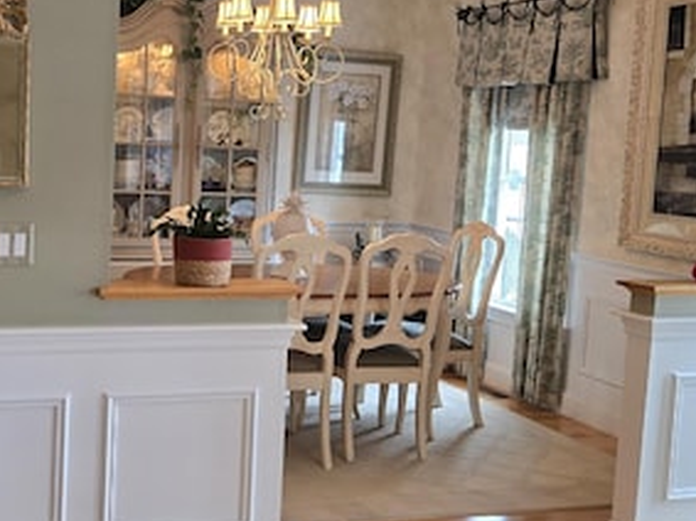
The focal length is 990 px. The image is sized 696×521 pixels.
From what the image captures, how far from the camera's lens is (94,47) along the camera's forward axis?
273 cm

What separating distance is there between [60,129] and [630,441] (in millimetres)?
2377

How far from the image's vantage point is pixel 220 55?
5.99 meters

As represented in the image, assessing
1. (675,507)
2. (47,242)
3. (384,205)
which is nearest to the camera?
(47,242)

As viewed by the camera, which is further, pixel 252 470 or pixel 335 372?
pixel 335 372

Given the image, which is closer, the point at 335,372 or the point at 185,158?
the point at 335,372

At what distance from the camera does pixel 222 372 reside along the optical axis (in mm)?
3030

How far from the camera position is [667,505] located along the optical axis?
383 cm

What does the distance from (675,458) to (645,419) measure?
19cm

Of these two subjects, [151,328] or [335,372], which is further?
[335,372]

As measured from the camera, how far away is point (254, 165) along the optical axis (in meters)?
6.25

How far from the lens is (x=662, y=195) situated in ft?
17.0

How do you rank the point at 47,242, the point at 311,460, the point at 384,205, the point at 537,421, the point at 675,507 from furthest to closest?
the point at 384,205 > the point at 537,421 > the point at 311,460 > the point at 675,507 > the point at 47,242

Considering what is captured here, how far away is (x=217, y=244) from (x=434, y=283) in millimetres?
2186

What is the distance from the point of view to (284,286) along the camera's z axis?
122 inches

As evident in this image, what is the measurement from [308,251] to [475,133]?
7.59ft

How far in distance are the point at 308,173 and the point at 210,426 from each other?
3778 millimetres

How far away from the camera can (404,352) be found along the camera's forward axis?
496cm

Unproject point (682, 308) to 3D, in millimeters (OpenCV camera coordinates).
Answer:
(1163, 165, 3742)

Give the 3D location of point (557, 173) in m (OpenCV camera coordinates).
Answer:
(1.15, -0.50, 5.79)

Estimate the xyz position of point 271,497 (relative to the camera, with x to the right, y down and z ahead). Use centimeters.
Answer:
(-25, 75, 315)

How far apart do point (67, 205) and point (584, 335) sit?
12.1 feet

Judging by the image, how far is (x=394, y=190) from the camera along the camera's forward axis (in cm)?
700
